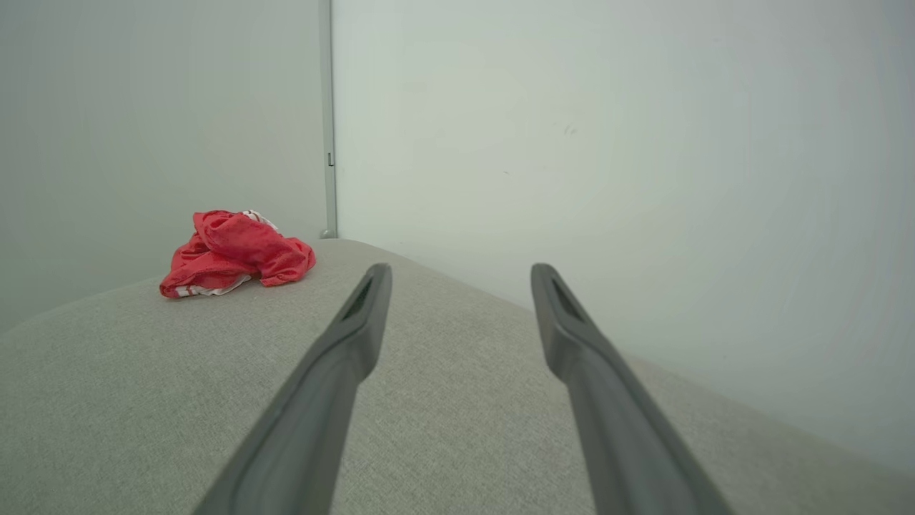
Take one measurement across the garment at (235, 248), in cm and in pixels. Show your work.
Actual span ≈ 9.8 cm
Opposite edges: (234, 213), (238, 287)
Span in the image = √((238 − 234)² + (287 − 213)²) = 74 px
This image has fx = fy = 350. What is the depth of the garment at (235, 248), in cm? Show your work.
Depth = focal length × actual span / span in the image = 350 × 9.8 / 74 = 46.4 cm
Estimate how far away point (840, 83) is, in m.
0.38
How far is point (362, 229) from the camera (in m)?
0.97
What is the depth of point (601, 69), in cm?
53.0
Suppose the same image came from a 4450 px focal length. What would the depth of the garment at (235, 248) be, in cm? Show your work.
Depth = focal length × actual span / span in the image = 4450 × 9.8 / 74 = 589.3 cm
